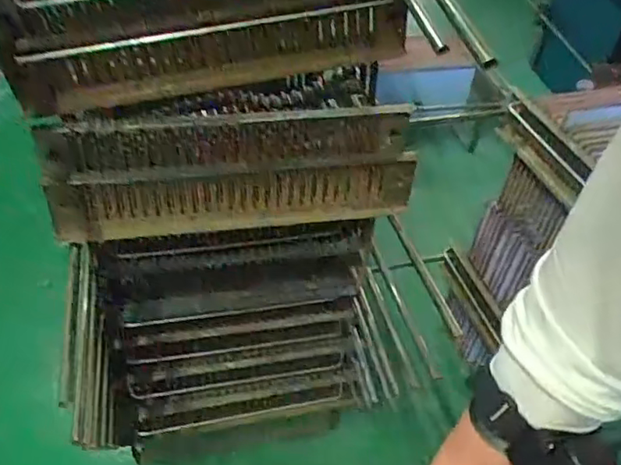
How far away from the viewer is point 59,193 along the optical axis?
676mm

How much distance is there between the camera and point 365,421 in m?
1.127

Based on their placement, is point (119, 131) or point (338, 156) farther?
point (338, 156)

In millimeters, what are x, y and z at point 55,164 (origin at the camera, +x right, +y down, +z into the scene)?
(-278, -74, 655)

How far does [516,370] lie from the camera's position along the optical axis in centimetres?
37.9

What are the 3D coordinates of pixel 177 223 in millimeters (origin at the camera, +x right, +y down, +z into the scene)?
(-164, -11, 742)

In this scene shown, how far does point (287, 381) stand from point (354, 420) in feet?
0.666

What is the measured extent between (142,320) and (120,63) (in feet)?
1.331

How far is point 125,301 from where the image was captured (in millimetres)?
884

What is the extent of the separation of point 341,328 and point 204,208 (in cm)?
37.1

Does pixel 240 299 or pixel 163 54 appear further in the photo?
pixel 240 299

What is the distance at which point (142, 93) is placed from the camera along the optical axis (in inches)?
27.41

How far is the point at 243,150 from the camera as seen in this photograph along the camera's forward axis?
0.705m

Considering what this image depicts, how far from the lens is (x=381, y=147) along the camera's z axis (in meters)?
0.777

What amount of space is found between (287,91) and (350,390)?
0.514 meters

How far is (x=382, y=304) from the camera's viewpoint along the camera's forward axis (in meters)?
1.021

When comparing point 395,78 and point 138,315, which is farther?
point 138,315

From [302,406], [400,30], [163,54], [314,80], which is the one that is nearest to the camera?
[163,54]

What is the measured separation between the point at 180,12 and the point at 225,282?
441 mm

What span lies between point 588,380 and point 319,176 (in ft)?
1.458

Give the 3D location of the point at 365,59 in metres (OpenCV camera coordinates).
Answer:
(0.069, -0.216, 0.753)

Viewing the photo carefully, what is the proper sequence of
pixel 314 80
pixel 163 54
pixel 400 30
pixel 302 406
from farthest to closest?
pixel 302 406, pixel 314 80, pixel 400 30, pixel 163 54

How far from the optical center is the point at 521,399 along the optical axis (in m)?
0.380
